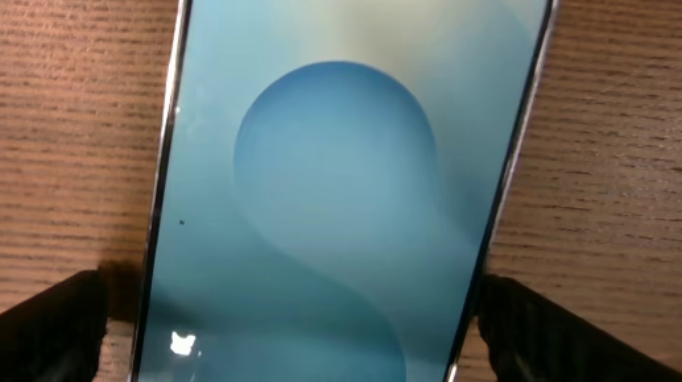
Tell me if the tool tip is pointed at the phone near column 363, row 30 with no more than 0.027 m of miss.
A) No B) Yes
A)
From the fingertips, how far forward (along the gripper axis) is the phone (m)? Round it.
0.01 m.
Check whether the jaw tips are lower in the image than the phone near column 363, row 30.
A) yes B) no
A)
